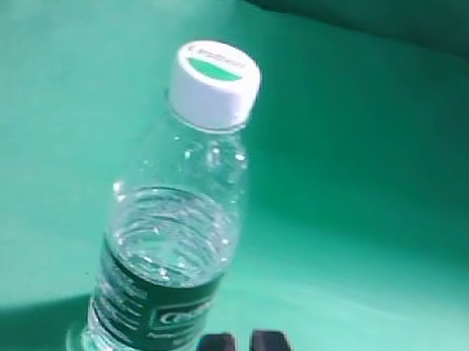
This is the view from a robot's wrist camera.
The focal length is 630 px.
### Width of the white cap greater than 10 mm?
[A] Yes [B] No
[A] Yes

### Along the viewing direction, how far away is the white cap?
[A] 440 mm [B] 221 mm [C] 312 mm
[B] 221 mm

